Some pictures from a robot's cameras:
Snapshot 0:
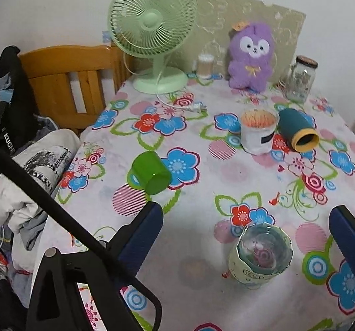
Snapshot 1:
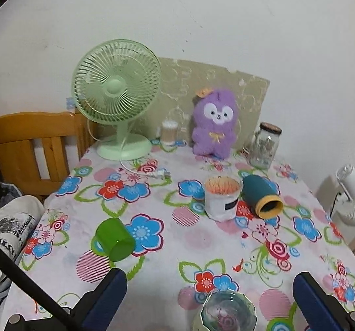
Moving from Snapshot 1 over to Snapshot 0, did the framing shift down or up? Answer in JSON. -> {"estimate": "down"}
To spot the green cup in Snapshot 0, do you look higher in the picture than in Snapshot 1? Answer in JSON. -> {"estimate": "yes"}
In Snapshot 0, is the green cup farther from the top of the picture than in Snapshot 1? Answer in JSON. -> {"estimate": "no"}
